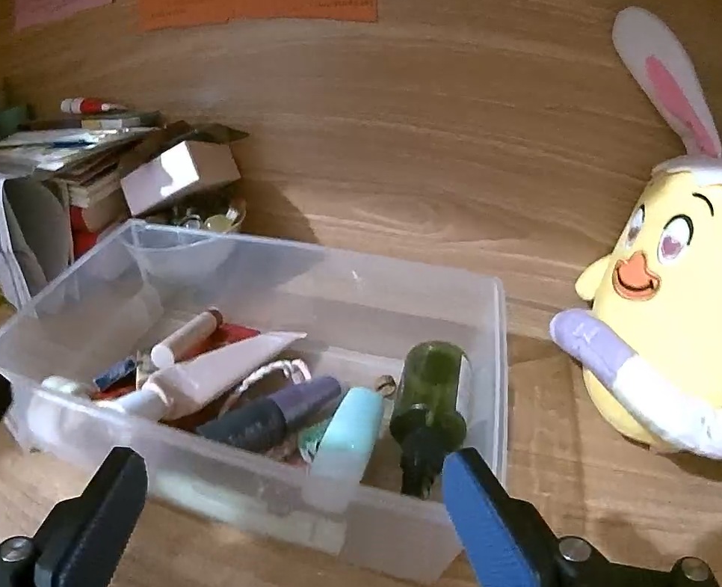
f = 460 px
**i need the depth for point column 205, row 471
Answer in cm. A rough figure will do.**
17 centimeters

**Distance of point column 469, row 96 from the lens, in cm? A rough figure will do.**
31 centimeters

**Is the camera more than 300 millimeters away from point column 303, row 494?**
no

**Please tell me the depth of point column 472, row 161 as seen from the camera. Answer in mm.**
332 millimeters

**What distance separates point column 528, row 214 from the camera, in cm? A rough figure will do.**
34 centimeters

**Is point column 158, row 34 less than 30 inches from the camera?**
yes

